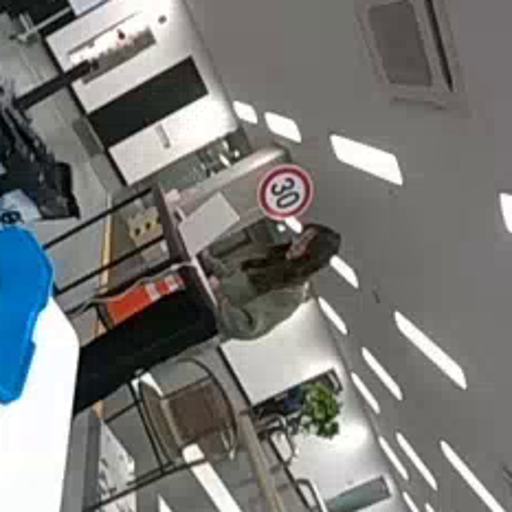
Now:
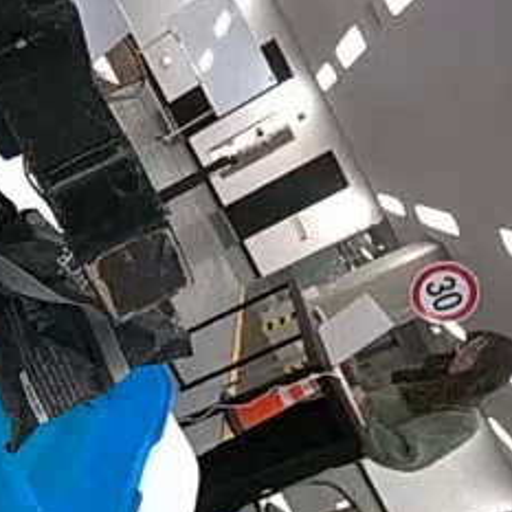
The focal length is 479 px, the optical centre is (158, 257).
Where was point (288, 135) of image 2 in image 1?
[150, 38]
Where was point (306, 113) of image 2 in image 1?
[167, 15]
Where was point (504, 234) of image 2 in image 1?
[334, 139]
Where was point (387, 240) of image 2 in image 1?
[242, 147]
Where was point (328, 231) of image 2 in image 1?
[189, 139]
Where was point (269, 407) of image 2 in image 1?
[136, 302]
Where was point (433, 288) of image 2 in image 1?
[277, 189]
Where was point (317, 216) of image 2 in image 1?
[179, 123]
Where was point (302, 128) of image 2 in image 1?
[162, 32]
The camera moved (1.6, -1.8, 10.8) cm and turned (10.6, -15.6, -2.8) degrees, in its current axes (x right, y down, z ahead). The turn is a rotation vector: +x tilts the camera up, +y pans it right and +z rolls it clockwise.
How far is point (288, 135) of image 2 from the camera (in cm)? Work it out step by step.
Match in image 1: (150, 38)
Lens distortion: small
Corrected for the turn = (150, 38) rotated by (-10.6, 15.6, 2.8) degrees = (288, 136)
Disparity in y = 136 - 135 = 1 px, too small to triangulate
Estimated depth ≈ 581.2 cm
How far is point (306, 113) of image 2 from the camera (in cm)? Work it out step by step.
Match in image 1: (167, 15)
Lens distortion: small
Corrected for the turn = (167, 15) rotated by (-10.6, 15.6, 2.8) degrees = (306, 114)
Disparity in y = 114 - 113 = 1 px, too small to triangulate
Estimated depth ≈ 575.7 cm
